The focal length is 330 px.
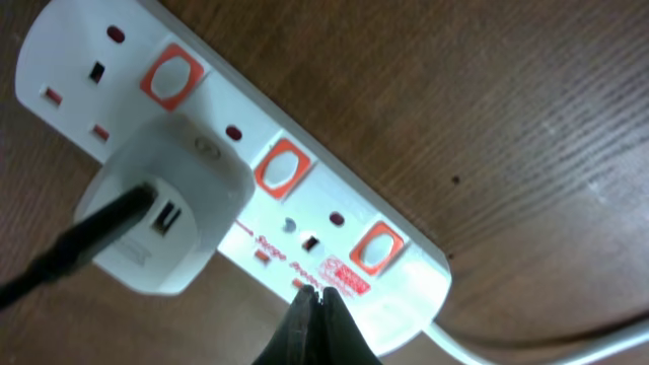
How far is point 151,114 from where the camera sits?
131mm

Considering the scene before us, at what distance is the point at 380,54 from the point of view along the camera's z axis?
136mm

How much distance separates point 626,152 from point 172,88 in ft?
0.62

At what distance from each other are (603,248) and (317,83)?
0.16m

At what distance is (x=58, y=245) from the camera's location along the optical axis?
0.08 meters

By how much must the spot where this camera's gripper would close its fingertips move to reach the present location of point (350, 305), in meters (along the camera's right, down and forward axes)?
(0.014, 0.024, 0.061)

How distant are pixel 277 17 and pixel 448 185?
0.11 meters

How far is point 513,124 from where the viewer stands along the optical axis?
14.1 cm

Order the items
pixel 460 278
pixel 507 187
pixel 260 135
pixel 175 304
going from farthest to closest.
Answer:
pixel 175 304, pixel 460 278, pixel 507 187, pixel 260 135

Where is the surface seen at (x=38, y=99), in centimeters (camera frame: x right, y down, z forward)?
(-11.7, -3.4, 13.5)

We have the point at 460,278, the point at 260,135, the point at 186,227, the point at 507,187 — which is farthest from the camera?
the point at 460,278

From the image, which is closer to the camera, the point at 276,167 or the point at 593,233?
the point at 276,167

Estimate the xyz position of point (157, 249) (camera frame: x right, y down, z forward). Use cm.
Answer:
(-5.7, 2.4, 11.4)

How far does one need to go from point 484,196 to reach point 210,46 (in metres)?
0.14

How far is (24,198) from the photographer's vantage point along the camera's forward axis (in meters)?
0.19

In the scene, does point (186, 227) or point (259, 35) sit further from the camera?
point (259, 35)

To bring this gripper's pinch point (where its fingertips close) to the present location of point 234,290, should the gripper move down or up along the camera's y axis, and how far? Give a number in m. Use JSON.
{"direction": "down", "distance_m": 0.030}

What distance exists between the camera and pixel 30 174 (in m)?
0.18

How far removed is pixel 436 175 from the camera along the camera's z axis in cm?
15.4

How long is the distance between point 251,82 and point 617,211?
17.7 cm

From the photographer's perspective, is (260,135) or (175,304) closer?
(260,135)

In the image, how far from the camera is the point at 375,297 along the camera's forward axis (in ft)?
0.50

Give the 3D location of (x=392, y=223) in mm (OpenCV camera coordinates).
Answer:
(31, 18, 144)

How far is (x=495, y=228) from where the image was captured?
0.528 ft

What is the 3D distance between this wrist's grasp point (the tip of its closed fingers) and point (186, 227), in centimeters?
5.1

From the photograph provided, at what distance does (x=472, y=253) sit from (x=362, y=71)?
107 mm

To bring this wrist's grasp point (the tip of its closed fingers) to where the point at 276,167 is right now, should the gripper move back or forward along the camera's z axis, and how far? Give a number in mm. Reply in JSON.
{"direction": "forward", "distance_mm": 39}
